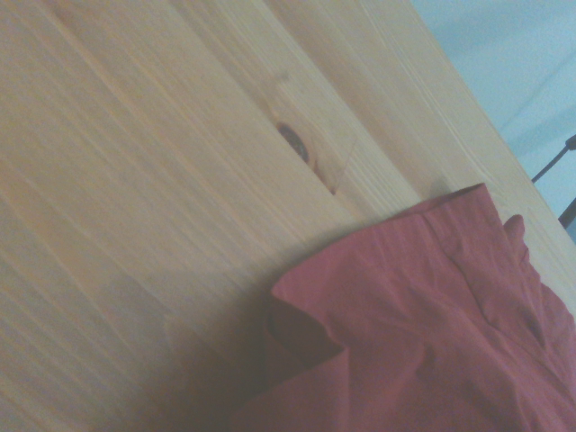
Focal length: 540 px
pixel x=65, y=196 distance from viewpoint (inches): 5
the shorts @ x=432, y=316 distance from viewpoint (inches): 8
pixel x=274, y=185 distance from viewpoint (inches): 8
